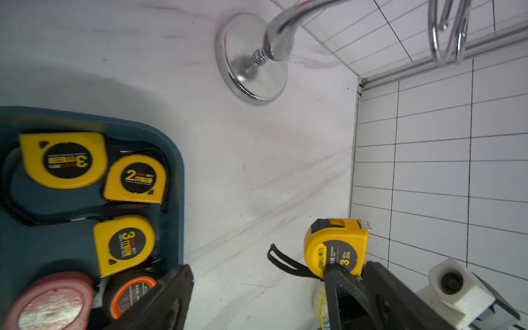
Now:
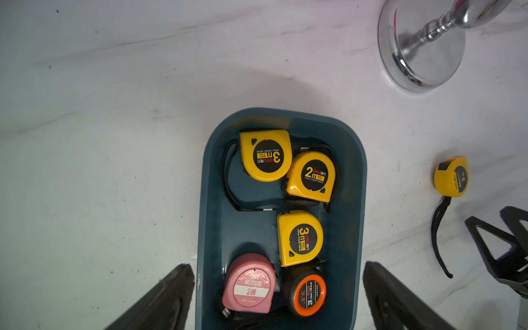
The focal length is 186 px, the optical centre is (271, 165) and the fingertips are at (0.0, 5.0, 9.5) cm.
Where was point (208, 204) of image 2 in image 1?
out of view
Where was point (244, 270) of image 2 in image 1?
[35, 295]
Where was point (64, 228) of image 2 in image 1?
out of view
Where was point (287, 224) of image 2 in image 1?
[104, 232]
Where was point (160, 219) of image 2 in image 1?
out of view
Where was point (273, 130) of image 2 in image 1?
[76, 132]
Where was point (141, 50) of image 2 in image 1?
out of view
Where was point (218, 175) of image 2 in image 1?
out of view
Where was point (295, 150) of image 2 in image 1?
[112, 153]
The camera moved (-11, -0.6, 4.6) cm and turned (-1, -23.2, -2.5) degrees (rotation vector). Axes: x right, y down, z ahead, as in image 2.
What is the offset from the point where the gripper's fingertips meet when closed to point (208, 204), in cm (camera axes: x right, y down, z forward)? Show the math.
Same point in image 1: out of view, so can't triangulate
Depth ≈ 16.4 cm
Right of the camera ≈ -5.6 cm
Down from the camera ≈ 3.2 cm
From the fingertips = (right, down, depth) - fingertips = (-5.6, 3.2, 16.4) - (0.0, 5.0, 9.5) = (-5.6, -1.8, 6.9) cm
Is that point where the fingertips would close? no
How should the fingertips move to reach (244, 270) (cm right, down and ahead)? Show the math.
Same point in image 1: (35, 295)
Lens distortion: small
Corrected for the turn = (35, 295) rotated by (1, 23.2, 2.5) degrees = (168, 247)
Disparity in x = 168 - 244 = -76 px
Pixels from centre = 168 - 271 = -103 px
Depth = (focal length * move right - pixels from centre * move ahead) / disparity = (186 * (-11) - (-103) * 4.6) / (-76) = (-2046 - (-473.8)) / (-76) = -1572.2 / (-76) = 20.7 cm
Right of the camera ≈ -3.0 cm
Down from the camera ≈ 10.9 cm
From the fingertips = (right, down, depth) - fingertips = (-3.0, 10.9, 20.7) - (0.0, 5.0, 9.5) = (-3.0, 5.9, 11.2) cm
Is that point where the fingertips would close? no
